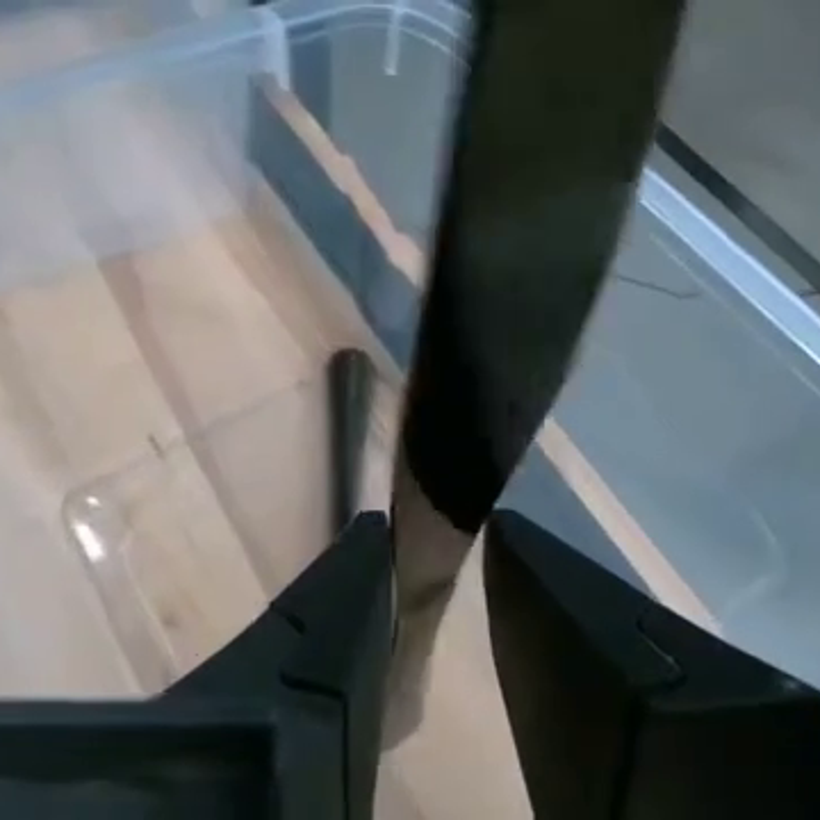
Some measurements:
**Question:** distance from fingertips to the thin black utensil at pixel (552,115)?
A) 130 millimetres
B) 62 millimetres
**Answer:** B) 62 millimetres

